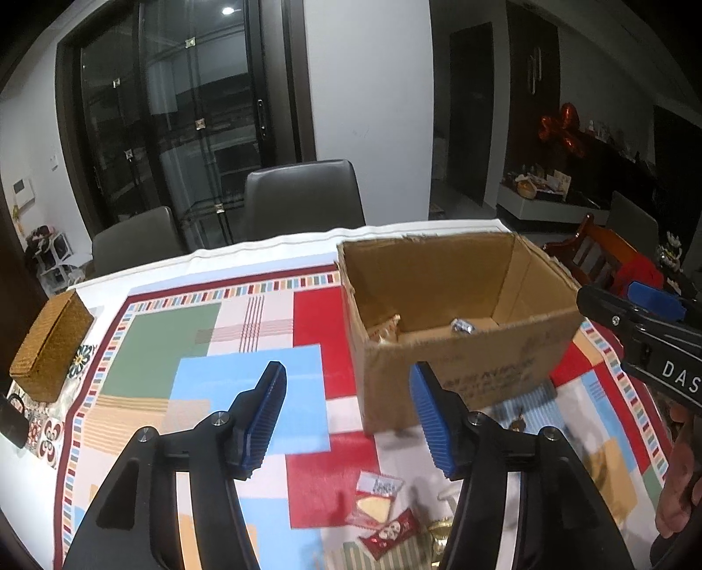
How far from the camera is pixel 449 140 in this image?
113.99 inches

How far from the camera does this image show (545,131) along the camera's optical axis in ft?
5.241

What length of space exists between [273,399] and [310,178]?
2.751 feet

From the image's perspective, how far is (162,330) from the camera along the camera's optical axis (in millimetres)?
402

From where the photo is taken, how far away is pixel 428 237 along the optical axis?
28.5 cm

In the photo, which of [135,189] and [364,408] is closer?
[364,408]

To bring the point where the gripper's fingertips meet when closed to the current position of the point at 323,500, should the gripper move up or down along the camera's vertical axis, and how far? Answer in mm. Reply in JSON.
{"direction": "down", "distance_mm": 165}

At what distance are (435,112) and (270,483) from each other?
12.245 ft

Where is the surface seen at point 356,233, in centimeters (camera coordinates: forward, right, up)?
(61.2, 2.1, 14.9)

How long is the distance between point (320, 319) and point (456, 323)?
20.0 centimetres

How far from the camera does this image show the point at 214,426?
2.67 inches

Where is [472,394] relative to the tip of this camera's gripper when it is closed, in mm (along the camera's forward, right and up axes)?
(100, 121, -59)

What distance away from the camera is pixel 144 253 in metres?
0.642

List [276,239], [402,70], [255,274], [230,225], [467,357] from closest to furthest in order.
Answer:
[467,357]
[255,274]
[276,239]
[402,70]
[230,225]

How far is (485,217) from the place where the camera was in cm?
235.0

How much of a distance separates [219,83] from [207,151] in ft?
1.264

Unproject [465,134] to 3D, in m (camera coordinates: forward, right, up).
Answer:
(2.527, 1.377, 1.916)

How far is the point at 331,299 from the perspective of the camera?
44.1 cm

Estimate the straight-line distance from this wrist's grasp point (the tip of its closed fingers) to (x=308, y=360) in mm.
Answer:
229

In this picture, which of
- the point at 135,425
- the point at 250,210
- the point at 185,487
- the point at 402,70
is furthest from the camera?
the point at 402,70

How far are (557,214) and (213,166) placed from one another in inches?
108.40

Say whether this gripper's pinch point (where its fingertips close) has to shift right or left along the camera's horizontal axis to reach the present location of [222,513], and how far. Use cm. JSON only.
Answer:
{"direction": "left", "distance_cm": 2.7}

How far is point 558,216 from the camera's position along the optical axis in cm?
188.0

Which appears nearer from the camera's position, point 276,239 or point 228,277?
point 228,277

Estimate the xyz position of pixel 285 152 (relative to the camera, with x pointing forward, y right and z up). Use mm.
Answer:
(1211, -319, 745)

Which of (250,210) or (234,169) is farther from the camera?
(234,169)

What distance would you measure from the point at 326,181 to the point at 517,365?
78.2 cm
